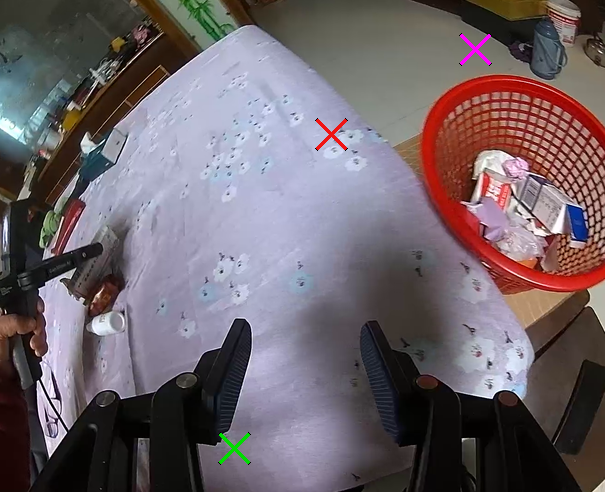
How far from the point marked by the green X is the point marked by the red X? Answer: 12.1 inches
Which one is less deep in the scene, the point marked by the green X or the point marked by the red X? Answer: the point marked by the green X
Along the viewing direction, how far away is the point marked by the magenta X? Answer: 46.6 inches
